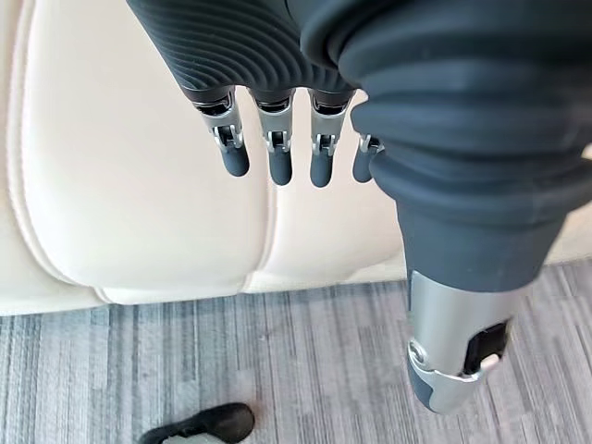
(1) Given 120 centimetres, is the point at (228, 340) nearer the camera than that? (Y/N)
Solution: Y
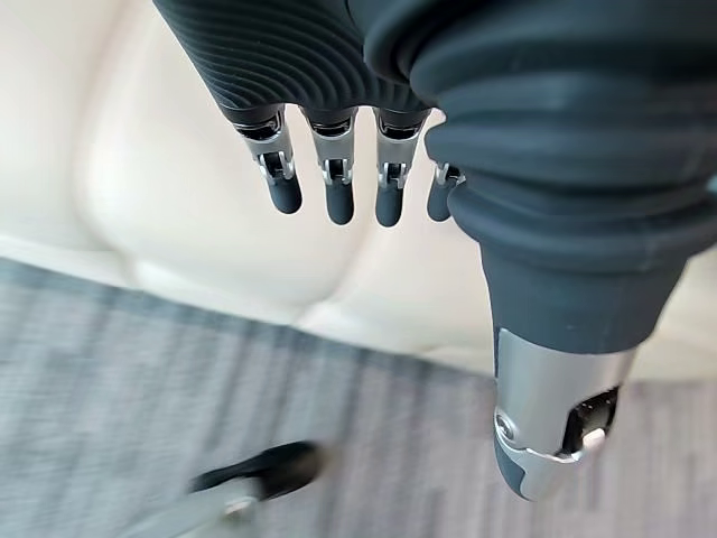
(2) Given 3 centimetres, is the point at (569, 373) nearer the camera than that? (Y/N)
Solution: N
